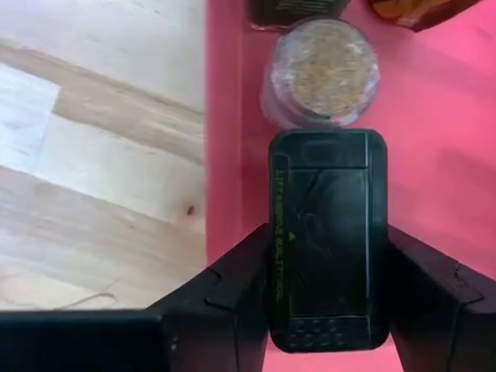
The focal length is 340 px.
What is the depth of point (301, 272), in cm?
8.7
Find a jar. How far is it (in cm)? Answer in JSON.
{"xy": [320, 67], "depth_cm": 10.8}
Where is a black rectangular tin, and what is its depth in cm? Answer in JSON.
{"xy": [329, 238], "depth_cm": 8.7}
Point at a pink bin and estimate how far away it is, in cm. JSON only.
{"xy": [465, 155], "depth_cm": 18.0}
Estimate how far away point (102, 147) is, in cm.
15.5
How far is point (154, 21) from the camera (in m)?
0.153
